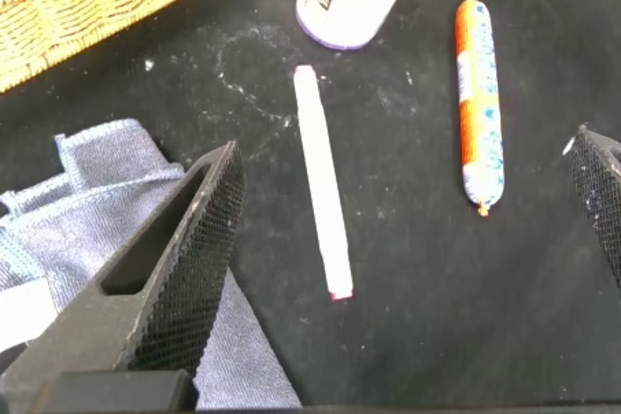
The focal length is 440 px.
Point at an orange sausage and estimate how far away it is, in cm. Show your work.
Location: (479, 99)
Edge pixels: (458, 107), (499, 105)
Apparent size = sqrt((499 - 458)**2 + (107 - 105)**2) = 41 px
True size ~ 2.9 cm
Distance from the camera = focal length * true size / apparent size = 440 * 2.9 / 41 = 31.1 cm
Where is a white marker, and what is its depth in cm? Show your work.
Location: (318, 181)
Edge pixels: (303, 65), (342, 299)
Apparent size = sqrt((342 - 303)**2 + (299 - 65)**2) = 237 px
True size ~ 15.7 cm
Distance from the camera = focal length * true size / apparent size = 440 * 15.7 / 237 = 29.1 cm
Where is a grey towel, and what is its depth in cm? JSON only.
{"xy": [78, 224], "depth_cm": 20.9}
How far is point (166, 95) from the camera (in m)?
0.273
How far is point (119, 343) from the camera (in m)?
0.065
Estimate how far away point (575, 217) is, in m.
0.345
